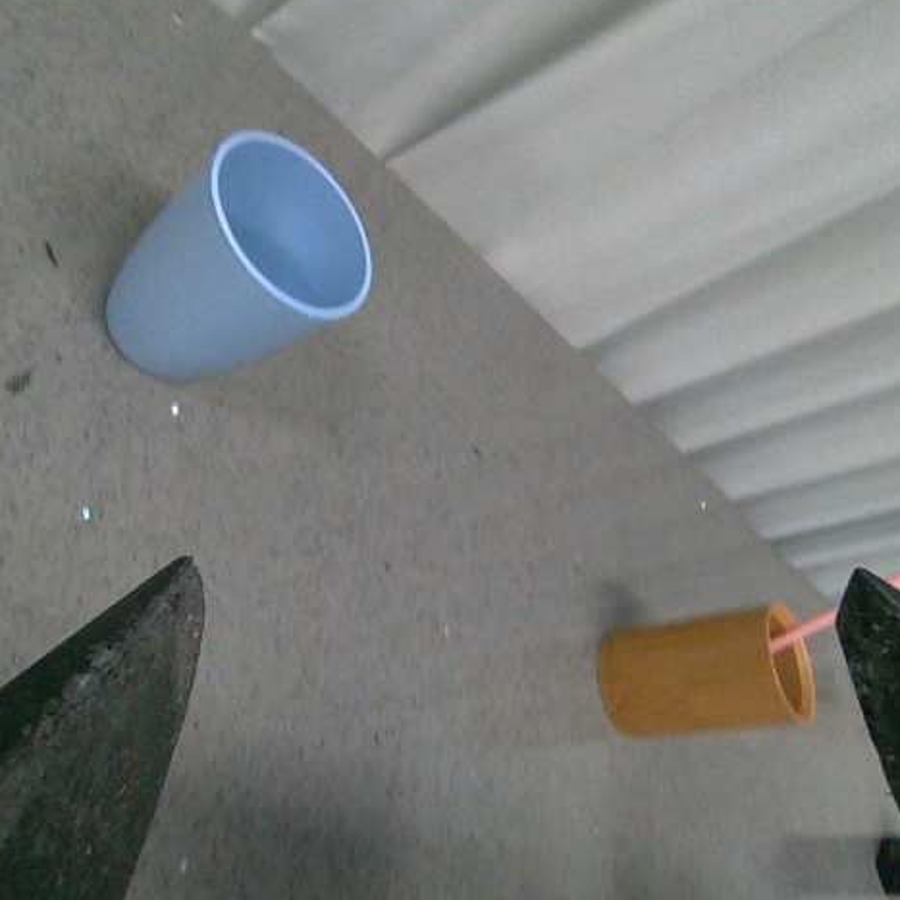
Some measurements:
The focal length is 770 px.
### in the frame, does the cup sit left or right of the orange-brown cylindrical holder at 692,677?
left

### With the gripper camera view in mind, would the cup be wider than 3.7 cm? Answer yes or no.
yes

### Considering only width, is the orange-brown cylindrical holder at 692,677 too wide to pass between fingers opened to 5 cm? Answer yes or no.
yes

### Is the cup a place that the orange-brown cylindrical holder at 692,677 reaches by moving closer to the camera or farther from the camera?
closer

### On screen, is the orange-brown cylindrical holder at 692,677 positioned down or up compared with the cup?
down

